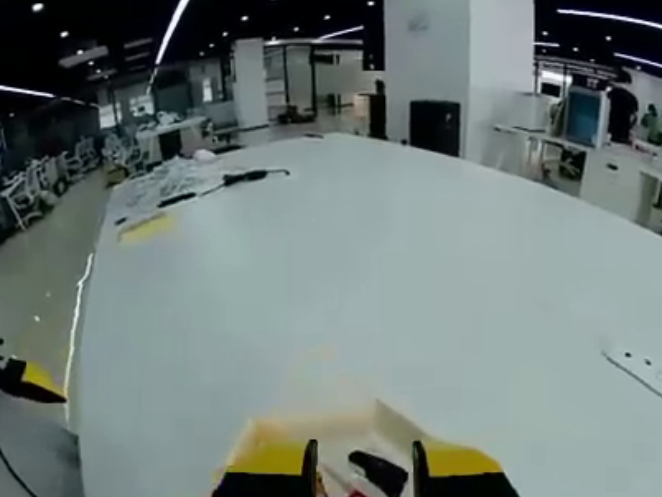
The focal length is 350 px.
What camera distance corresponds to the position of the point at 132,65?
5.291 m

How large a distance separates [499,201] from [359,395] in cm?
65.5

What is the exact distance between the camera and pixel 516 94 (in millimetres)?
2126

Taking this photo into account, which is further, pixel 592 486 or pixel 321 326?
pixel 321 326

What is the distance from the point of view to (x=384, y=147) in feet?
4.594

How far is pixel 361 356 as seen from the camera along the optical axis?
36.4 centimetres

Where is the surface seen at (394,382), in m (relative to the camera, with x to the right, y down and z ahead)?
(0.062, 0.134, 0.326)

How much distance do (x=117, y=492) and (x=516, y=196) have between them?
97.7 cm

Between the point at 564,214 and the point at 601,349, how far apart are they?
0.493 meters

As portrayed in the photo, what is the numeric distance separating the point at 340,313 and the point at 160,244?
46.2 cm

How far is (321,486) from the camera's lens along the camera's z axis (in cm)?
22.2

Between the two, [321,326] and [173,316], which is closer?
[321,326]

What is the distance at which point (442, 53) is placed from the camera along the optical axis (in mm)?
2451

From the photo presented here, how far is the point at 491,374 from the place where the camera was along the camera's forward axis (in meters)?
0.318

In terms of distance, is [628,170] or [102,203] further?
[102,203]

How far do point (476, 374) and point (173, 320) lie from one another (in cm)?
39.5

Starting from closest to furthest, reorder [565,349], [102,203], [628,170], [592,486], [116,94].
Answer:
[592,486]
[565,349]
[628,170]
[102,203]
[116,94]

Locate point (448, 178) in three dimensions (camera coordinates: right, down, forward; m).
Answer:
(0.334, -0.208, 0.951)

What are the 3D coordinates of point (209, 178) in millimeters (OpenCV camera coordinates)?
(-407, -240, 1106)

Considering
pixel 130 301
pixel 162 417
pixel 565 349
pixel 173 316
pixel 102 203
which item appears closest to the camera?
pixel 162 417

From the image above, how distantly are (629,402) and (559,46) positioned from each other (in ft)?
23.652

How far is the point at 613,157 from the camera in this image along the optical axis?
61.33 inches

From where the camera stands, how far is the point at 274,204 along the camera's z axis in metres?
0.825
